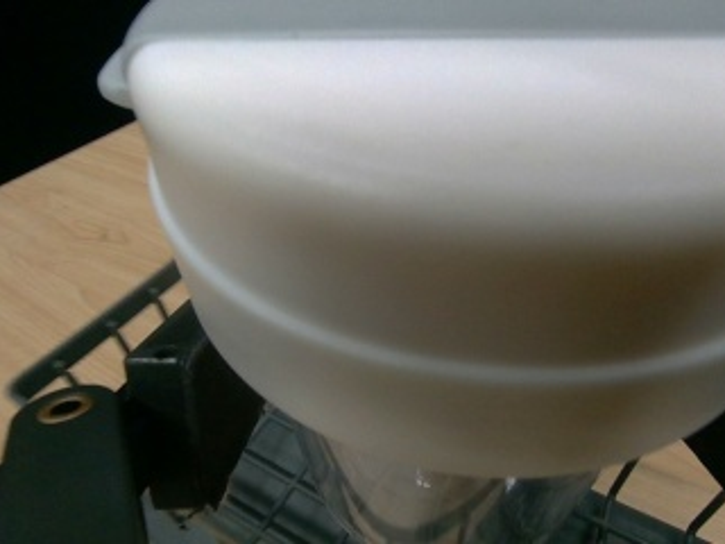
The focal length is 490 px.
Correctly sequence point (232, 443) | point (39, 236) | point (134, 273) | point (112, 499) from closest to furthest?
point (112, 499) < point (232, 443) < point (134, 273) < point (39, 236)

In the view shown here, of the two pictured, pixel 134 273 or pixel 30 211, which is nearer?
pixel 134 273

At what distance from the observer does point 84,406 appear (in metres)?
0.065

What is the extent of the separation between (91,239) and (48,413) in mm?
362

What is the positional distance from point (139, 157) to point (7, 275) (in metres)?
0.162

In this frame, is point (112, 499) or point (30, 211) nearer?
point (112, 499)

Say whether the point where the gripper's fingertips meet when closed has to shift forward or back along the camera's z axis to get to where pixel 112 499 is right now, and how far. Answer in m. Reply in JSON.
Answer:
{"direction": "back", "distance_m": 0.059}

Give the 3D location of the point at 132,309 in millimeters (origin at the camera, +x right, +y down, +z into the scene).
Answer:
(-84, 14, 188)

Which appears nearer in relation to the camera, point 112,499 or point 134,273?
point 112,499

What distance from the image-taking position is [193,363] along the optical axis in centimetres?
7.0

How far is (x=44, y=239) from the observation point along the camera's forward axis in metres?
0.389

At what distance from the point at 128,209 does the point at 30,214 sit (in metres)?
0.076

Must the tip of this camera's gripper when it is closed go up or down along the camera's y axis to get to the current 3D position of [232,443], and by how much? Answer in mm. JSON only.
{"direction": "down", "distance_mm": 21}

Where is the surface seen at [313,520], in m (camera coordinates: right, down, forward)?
(-0.020, 0.103, 0.206)

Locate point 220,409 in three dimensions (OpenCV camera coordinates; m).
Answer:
(-0.021, 0.021, 0.078)

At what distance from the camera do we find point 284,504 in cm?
21.1

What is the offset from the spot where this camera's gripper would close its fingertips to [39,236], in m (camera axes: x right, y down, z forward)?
(-0.261, -0.033, 0.282)

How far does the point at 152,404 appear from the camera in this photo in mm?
71

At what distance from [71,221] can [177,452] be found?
394 mm

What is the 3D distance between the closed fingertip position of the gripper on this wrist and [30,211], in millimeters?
421

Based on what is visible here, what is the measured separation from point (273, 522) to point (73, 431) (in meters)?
0.168

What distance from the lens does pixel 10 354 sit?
30.7cm

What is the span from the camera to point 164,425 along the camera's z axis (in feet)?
0.235

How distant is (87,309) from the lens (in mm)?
331

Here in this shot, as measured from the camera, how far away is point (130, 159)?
0.473m

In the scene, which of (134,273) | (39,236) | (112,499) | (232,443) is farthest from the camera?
(39,236)
